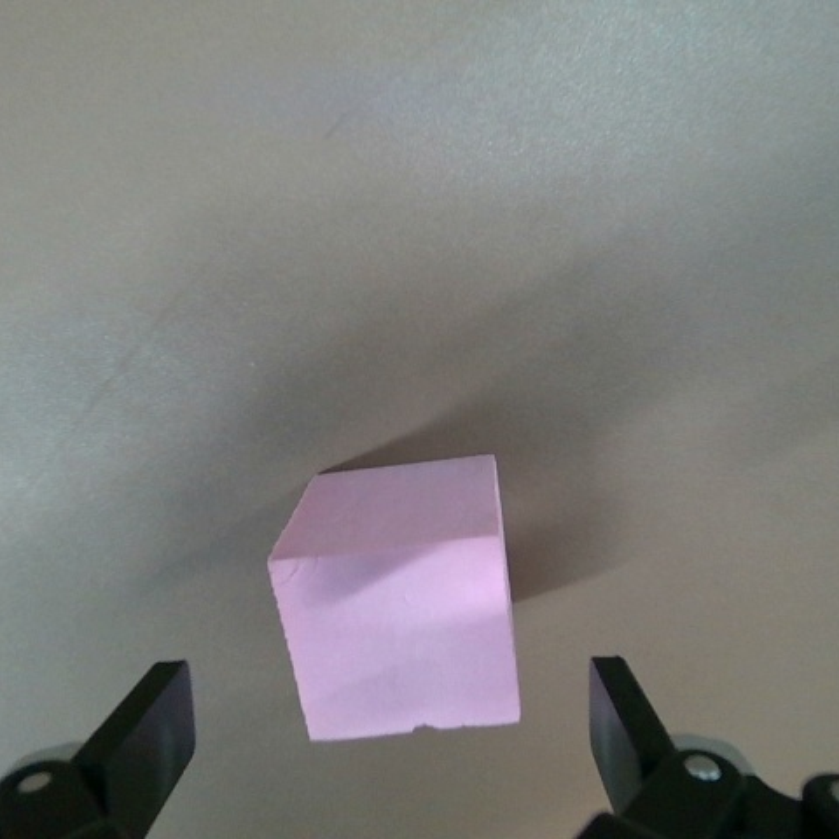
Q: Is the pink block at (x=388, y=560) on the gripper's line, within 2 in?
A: yes
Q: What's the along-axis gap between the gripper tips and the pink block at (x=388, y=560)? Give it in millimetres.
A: around 20 mm
